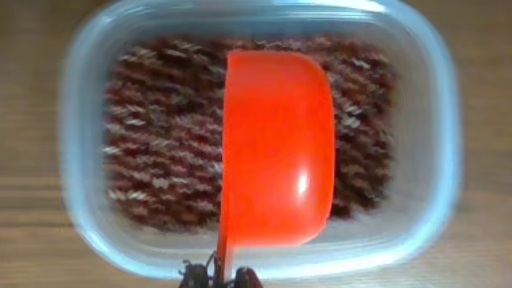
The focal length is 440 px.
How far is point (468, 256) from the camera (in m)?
0.259
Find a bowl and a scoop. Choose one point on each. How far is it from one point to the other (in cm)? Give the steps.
Bowl: at (371, 241), depth ≈ 18.6 cm
Scoop: at (278, 106), depth ≈ 10.8 cm
Offset across the image ≈ 7.3 cm
Depth offset = 18.6 − 10.8 = 7.8 cm
Total distance = √(offset across the image² + depth offset²) = √(7.3² + 7.8²) = 10.7 cm
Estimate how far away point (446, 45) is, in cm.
26.2
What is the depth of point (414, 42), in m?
0.186
